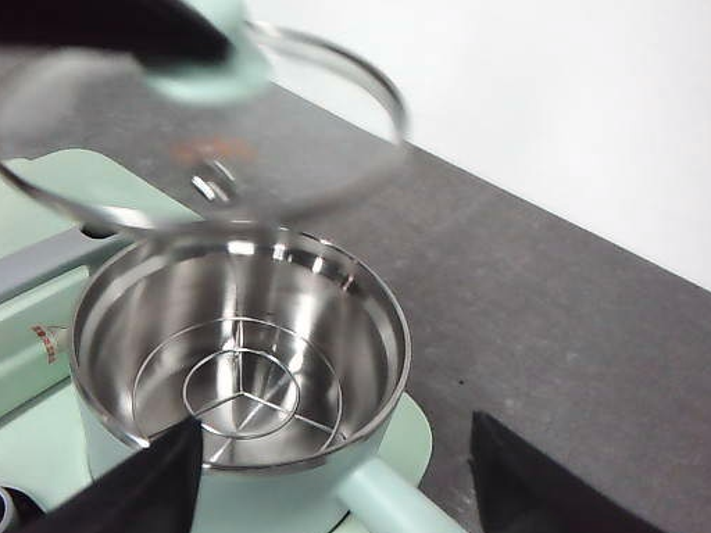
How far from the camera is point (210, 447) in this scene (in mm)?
314

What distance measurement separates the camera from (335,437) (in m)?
0.327

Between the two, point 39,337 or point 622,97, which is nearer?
point 39,337

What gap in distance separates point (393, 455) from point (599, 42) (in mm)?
459

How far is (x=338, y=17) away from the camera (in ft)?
2.494

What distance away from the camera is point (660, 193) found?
0.636 meters

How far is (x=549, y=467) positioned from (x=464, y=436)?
1.207ft

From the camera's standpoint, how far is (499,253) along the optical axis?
634 millimetres

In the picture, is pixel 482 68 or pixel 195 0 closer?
pixel 195 0

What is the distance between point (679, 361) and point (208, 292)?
0.431 metres

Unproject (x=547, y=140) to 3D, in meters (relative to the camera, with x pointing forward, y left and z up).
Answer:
(0.678, -0.204, 0.133)

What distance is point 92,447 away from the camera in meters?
0.284

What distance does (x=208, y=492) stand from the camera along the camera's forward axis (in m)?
0.250

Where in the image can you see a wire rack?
[253,383]

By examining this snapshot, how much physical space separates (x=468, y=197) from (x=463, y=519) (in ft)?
1.291

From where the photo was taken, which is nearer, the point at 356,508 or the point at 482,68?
the point at 356,508

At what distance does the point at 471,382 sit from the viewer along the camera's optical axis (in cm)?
49.2

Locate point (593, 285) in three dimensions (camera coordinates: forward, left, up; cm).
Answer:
(62.4, -23.4, -1.9)
